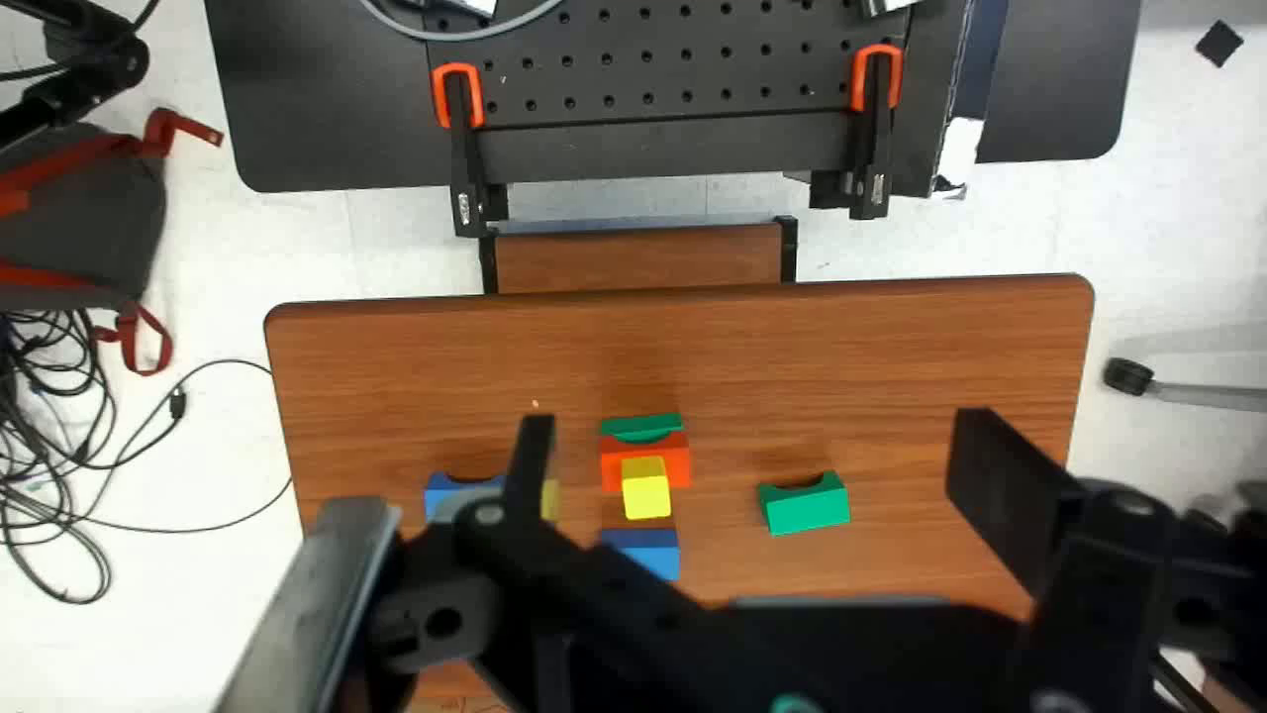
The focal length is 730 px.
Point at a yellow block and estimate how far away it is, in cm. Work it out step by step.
Location: (644, 476)
Edge pixels: (643, 456), (648, 518)
Apparent span = √((648 - 643)² + (518 - 456)²) = 62 px
Physical span ≈ 4.0 cm
Distance from the camera = focal length · physical span / apparent span = 730 · 4.0 / 62 = 47.1 cm
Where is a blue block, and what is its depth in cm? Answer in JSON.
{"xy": [648, 543], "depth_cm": 55.6}
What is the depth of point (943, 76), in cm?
44.6
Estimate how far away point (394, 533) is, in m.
0.110
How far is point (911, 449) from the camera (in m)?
0.554
